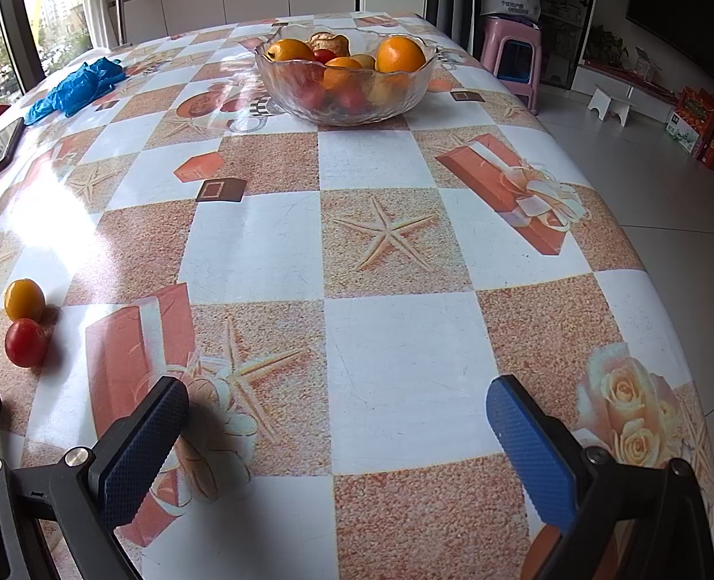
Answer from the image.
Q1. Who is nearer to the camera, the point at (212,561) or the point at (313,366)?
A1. the point at (212,561)

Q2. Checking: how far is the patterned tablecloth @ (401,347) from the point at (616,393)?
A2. about 92 mm

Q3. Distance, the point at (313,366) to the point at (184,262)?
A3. about 76 mm

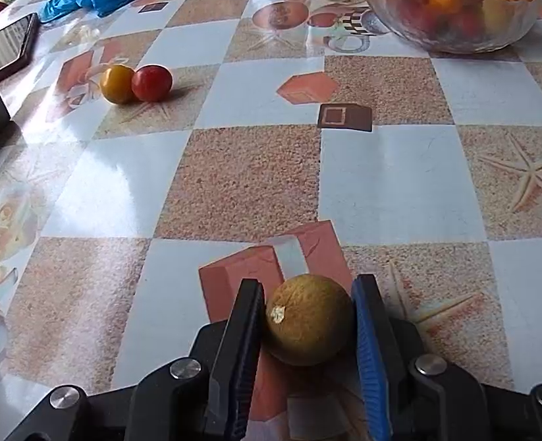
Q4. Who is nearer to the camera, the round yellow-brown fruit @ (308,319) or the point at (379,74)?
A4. the round yellow-brown fruit @ (308,319)

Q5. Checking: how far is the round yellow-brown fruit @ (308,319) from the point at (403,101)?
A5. about 130 mm

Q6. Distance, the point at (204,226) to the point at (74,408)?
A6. about 96 mm

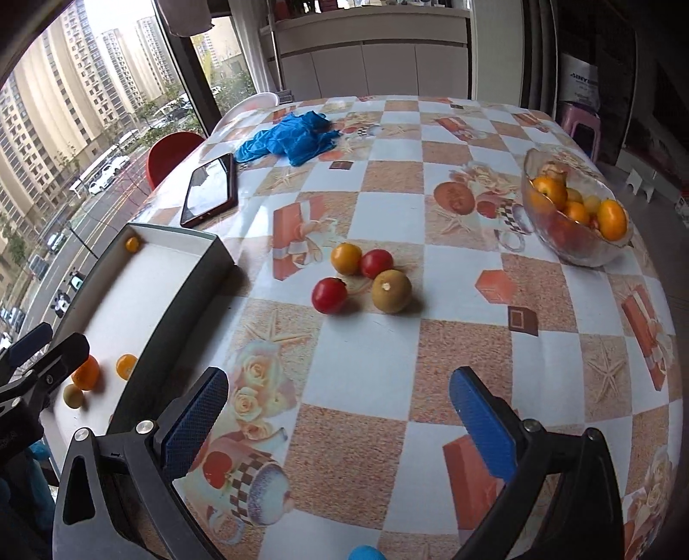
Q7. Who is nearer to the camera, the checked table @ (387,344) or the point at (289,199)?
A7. the checked table @ (387,344)

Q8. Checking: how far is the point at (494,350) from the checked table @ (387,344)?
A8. about 70 mm

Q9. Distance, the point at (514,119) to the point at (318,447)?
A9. about 565 mm

